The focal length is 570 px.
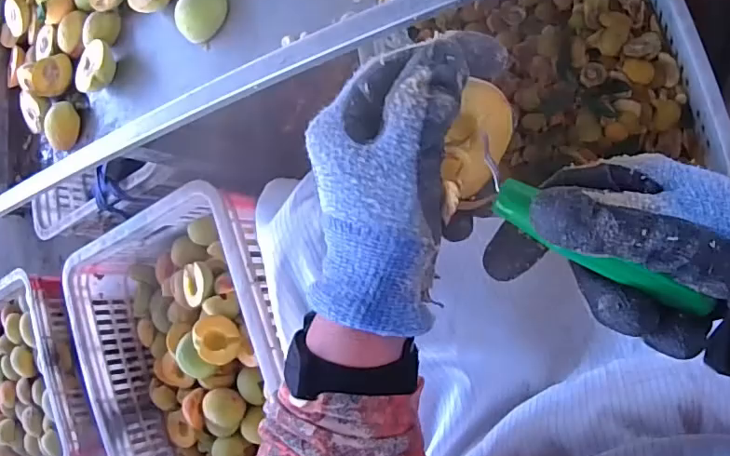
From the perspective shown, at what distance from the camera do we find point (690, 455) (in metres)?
0.252

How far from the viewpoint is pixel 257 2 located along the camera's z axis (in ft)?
1.834

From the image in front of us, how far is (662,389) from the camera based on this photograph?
30.5 centimetres

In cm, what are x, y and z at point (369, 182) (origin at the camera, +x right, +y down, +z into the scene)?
(0.2, -1.8, 22.9)

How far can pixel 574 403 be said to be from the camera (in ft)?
1.104

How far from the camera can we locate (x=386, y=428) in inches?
10.72

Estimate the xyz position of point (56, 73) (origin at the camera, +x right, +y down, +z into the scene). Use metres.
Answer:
(-0.428, -0.198, 0.684)

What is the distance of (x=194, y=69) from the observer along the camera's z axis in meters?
0.601

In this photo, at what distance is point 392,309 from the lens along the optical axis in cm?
24.4

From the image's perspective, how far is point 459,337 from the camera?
438 mm

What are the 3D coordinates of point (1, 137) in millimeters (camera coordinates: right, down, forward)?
(-565, -121, 748)

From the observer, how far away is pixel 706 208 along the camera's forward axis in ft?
0.638
